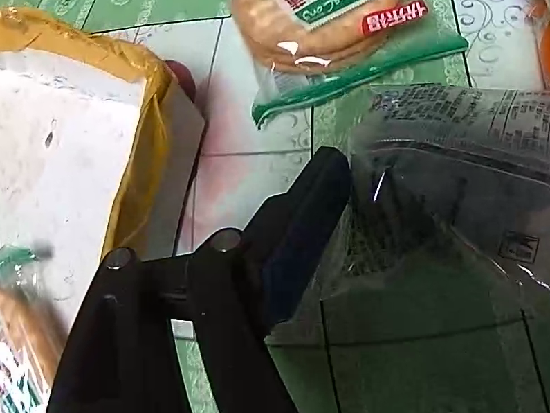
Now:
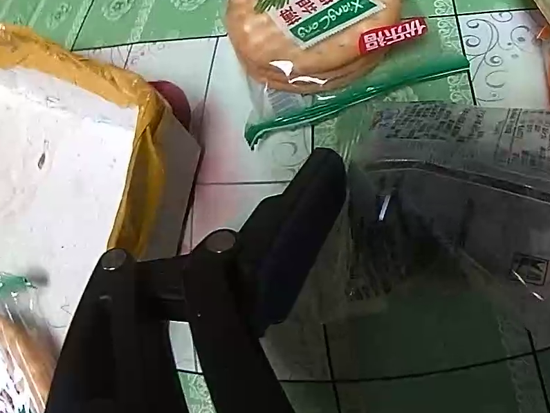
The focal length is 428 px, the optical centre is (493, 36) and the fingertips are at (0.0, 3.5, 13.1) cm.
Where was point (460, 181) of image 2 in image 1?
[454, 160]
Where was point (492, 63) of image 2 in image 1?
[485, 40]
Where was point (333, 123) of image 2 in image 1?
[335, 103]
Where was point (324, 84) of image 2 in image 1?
[328, 65]
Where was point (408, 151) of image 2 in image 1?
[405, 131]
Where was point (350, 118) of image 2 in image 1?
[351, 100]
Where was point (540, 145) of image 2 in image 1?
[534, 125]
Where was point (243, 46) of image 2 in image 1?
[249, 29]
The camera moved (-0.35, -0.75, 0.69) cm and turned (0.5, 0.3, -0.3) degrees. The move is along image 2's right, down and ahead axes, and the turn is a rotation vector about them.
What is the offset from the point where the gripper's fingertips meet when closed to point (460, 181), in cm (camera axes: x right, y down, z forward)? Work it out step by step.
Match in image 1: (454, 160)
Lens distortion: too large to triangulate
Depth by eye ≈ 11.5 cm
Right of the camera ≈ -0.9 cm
Down from the camera ≈ 4.1 cm
Offset = (right, down, depth) - fingertips = (-0.9, 4.1, 11.5) - (0.0, 3.5, 13.1) = (-0.9, 0.6, -1.6) cm
Between the fingers? yes
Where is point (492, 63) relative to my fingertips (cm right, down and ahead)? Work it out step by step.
Match in image 1: (485, 40)
Lens distortion: small
With the camera's turn undone = (485, 40) rotated by (-0.5, -0.3, 0.3) degrees = (483, 44)
Shift in y = 44 - 63 = -19 px
Pixels from centre = 44 - 36 = 8 px
Depth = (focal length * move down - pixels from centre * move ahead) / shift = (428 * (-0.75) - 8 * 0.69) / (-19) = (-321 - 5.52) / (-19) = -326.52 / (-19) = 17.2 cm
Right of the camera = (x - centre x) * depth / focal length = (492 - 493) * 17.2 / 428 = 0.0 cm
Down from the camera = (y - centre y) * depth / focal length = (63 - 36) * 17.2 / 428 = 1.1 cm
Offset = (right, down, depth) - fingertips = (0.0, 1.1, 17.2) - (0.0, 3.5, 13.1) = (0.0, -2.4, 4.1) cm
Between the fingers? no
